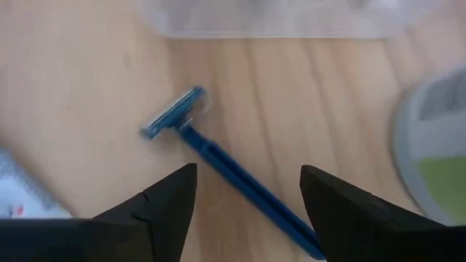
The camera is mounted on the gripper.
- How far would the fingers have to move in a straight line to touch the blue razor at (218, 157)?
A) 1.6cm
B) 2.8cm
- B
